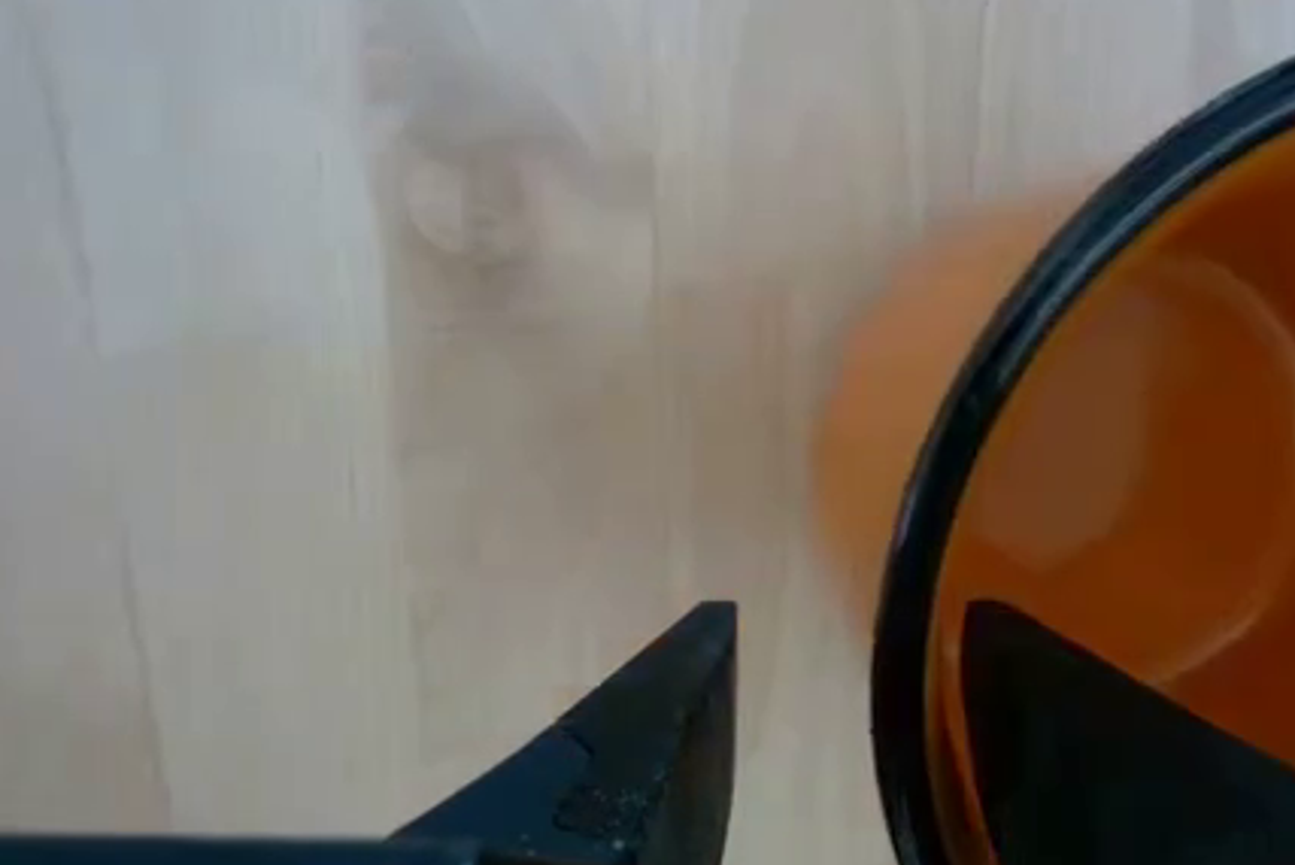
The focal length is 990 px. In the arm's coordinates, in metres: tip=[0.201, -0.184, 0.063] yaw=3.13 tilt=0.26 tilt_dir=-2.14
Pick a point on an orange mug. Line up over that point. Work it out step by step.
Orange mug: pixel (1275, 420)
Where the gripper would land: (845, 636)
Gap right in the picture ≈ 0.090 m
Gap up in the picture ≈ 0.018 m
Picture right, in the arm's axes = (cos(yaw), sin(yaw)) = (cos(3.13), sin(3.13)) = (-1.000, 0.012)
Picture up, in the arm's axes = (-sin(yaw), cos(yaw)) = (-0.012, -1.000)
Move = gap right * picture right + gap up * picture up = 0.090 * (-1.000, 0.012) + 0.018 * (-0.012, -1.000) = (-0.090, -0.017) m
New position = tip + move = (0.201, -0.184) + (-0.090, -0.017) = (0.111, -0.201) m
Distance to move = sqrt((-0.090)^2 + (-0.017)^2) = 0.092 m
Lined up before moving (within 0.02 m)? 0.092 >= 0.02, so no
